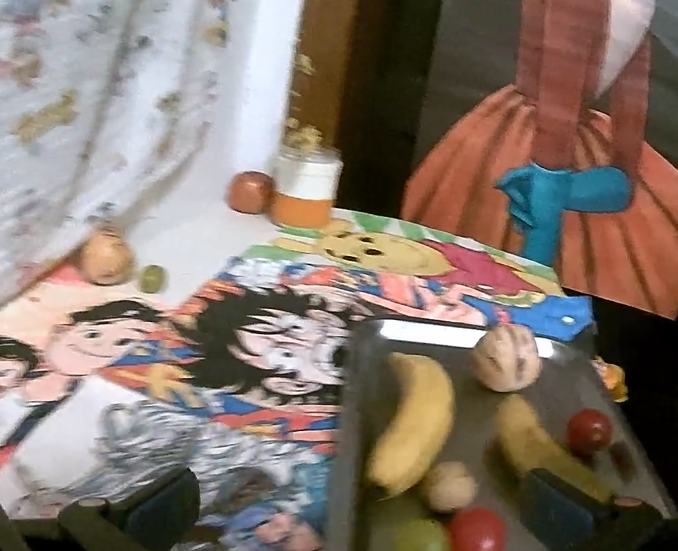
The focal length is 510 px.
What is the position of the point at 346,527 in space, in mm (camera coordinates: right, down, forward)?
(3, 115, 209)

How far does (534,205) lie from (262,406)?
0.73 m

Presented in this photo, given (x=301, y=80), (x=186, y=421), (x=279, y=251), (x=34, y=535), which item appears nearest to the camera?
(x=34, y=535)

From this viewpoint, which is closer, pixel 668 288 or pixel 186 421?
pixel 186 421

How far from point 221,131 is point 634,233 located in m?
0.74

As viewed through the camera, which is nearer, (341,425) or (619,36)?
(341,425)

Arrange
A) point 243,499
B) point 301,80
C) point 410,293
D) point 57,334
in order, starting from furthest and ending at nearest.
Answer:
1. point 301,80
2. point 410,293
3. point 57,334
4. point 243,499

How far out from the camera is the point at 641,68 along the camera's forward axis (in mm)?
735

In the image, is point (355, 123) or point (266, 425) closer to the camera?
point (266, 425)

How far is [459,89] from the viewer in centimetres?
84.6

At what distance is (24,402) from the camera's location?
0.870 ft

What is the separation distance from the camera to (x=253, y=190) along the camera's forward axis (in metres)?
0.69

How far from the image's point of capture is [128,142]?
45.0 cm

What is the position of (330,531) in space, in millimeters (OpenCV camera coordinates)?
(-4, 116, 207)

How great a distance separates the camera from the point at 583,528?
8.3 cm

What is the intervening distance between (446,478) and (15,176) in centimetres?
35.2

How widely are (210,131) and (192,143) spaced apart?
0.09m

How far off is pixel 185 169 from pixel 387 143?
16.91 inches

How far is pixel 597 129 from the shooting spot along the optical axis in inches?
31.39

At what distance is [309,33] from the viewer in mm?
673

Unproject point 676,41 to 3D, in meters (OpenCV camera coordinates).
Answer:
(0.601, -0.458, 0.696)

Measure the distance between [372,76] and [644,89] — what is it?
0.50 m

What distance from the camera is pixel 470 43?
81.3 centimetres
